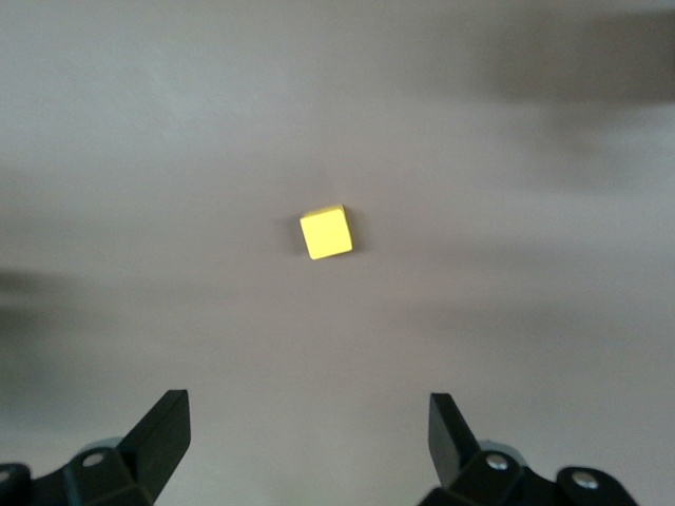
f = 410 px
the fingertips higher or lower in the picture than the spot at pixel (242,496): higher
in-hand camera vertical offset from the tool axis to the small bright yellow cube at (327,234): 5 cm up
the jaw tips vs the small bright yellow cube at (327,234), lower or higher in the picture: lower
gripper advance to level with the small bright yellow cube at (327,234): 31 cm
